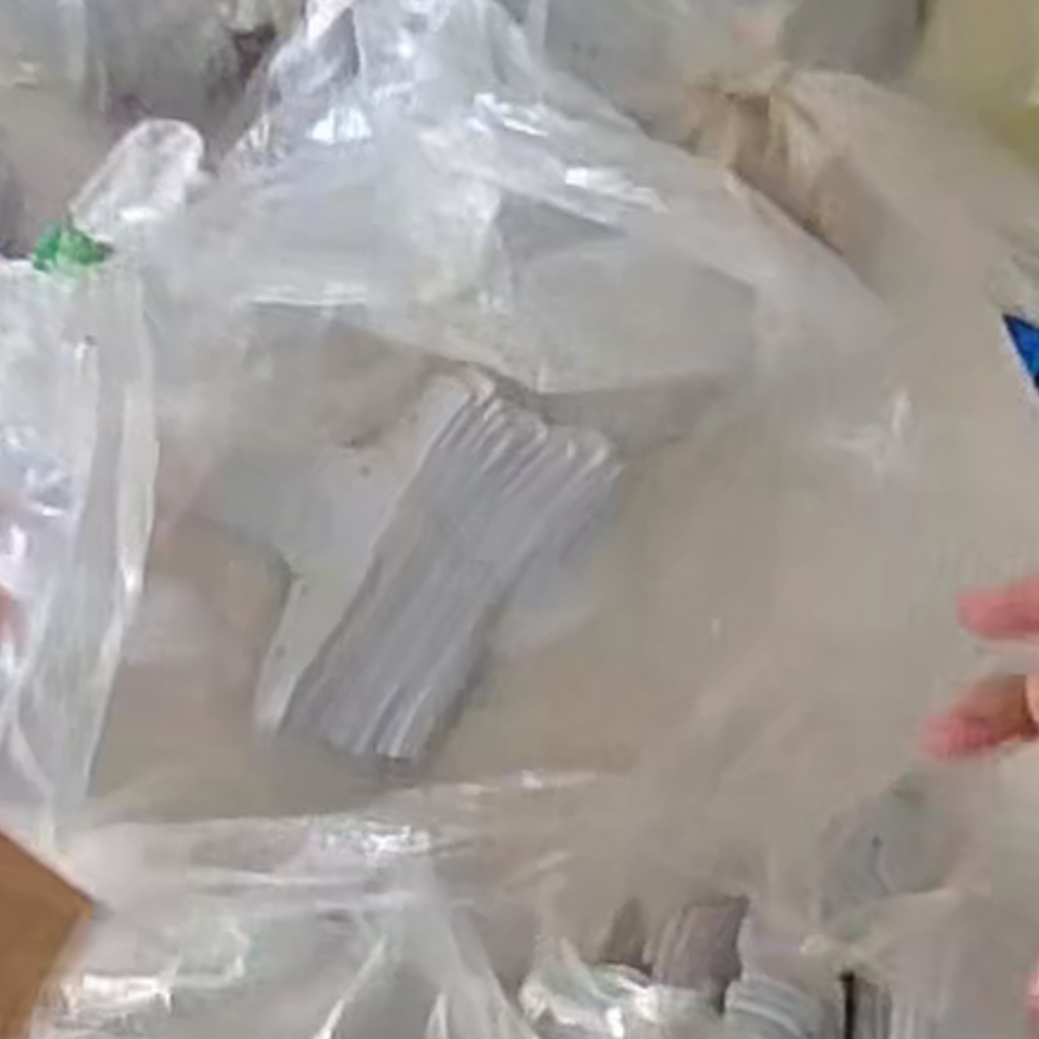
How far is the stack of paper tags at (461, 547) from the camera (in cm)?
60.6
